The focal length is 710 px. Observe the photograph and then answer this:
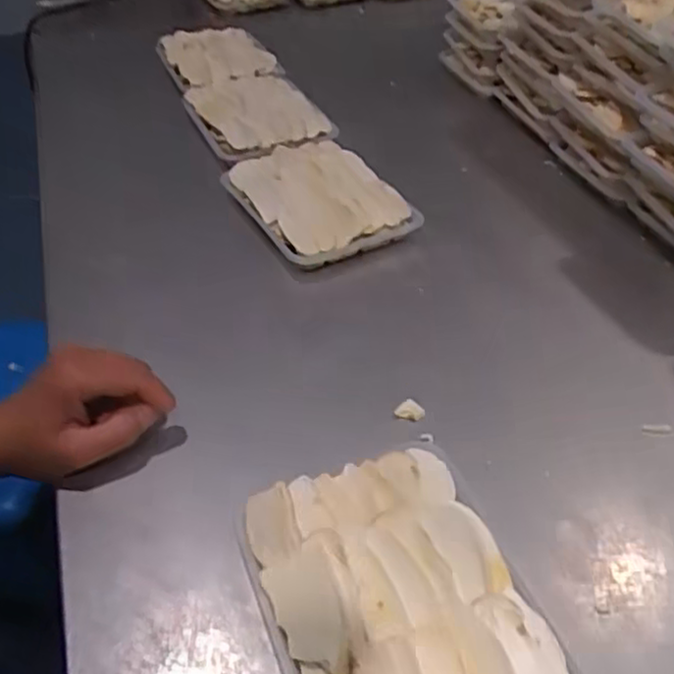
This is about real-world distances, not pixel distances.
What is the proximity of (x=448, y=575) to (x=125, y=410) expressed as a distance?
22.7 cm

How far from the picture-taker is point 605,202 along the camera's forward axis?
2.227 feet

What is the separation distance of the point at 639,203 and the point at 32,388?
530mm

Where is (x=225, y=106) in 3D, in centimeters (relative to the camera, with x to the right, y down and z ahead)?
(-13.7, -28.3, 87.0)

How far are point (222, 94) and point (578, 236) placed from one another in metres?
0.47

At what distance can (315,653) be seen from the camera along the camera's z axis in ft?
1.15

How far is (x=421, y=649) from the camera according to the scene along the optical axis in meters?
0.34

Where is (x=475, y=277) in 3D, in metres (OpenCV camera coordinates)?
(0.136, -0.059, 0.697)

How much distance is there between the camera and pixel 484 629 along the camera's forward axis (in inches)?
13.51

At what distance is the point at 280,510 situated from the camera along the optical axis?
0.40m

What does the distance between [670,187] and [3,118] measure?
0.92 metres

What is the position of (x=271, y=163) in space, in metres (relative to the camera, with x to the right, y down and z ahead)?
(-0.065, -0.172, 0.703)

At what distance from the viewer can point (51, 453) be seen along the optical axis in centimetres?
44.3

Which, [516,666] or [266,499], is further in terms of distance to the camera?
[266,499]

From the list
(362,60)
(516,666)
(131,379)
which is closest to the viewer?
(516,666)

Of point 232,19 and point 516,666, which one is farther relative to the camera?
point 232,19

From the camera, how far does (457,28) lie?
0.93m

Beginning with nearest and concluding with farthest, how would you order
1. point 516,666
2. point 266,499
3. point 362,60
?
point 516,666 → point 266,499 → point 362,60

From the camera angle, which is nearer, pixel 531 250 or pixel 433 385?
pixel 433 385

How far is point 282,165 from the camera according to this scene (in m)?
0.70

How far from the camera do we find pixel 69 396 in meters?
0.44

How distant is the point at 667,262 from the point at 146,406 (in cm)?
45.6

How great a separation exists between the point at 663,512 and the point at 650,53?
0.40 m
